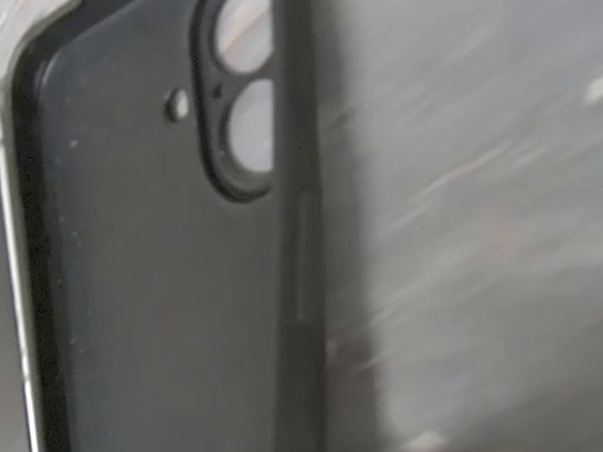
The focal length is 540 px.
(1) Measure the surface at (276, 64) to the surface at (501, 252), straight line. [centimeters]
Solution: 4.4 cm
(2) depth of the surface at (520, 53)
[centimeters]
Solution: 8.1 cm
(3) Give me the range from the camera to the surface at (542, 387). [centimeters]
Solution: 7.4 cm
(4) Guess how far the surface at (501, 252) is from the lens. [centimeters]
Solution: 7.9 cm
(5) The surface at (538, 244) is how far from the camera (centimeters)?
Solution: 7.7 cm
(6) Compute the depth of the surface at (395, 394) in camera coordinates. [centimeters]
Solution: 8.4 cm
